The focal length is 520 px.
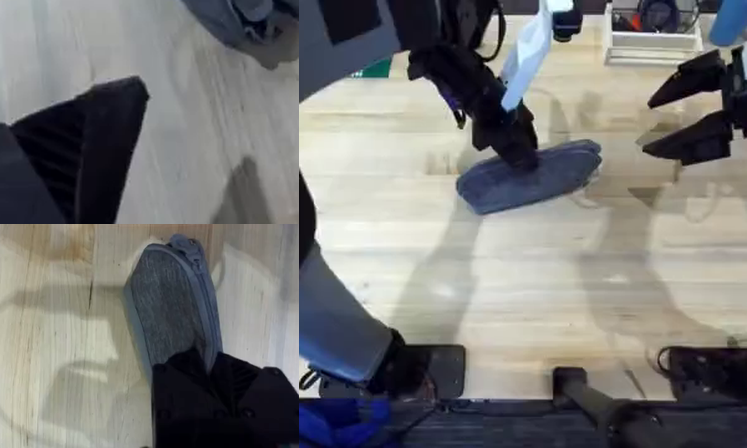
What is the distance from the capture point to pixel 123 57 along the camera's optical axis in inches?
14.64

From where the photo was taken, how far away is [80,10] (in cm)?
39.6

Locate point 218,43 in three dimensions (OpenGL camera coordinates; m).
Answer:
(0.046, 0.046, -0.343)

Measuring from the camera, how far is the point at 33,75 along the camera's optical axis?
40.0cm

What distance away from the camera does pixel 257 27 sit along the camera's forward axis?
28.3 centimetres

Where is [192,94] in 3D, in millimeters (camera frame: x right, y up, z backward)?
(28, 12, -345)

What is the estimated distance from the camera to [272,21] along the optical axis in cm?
27.9

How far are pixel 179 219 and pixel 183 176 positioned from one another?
0.084 ft

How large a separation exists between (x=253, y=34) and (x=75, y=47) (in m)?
0.150

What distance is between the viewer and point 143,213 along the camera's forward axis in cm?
34.3

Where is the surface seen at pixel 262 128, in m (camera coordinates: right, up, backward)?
(0.070, -0.011, -0.319)

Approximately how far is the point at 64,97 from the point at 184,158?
102 mm

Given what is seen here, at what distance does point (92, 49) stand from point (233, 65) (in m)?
0.106

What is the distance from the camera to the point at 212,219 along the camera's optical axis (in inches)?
12.70

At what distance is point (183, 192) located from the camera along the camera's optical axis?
1.096 feet

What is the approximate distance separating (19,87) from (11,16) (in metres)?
0.058

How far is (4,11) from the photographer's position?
1.391 feet
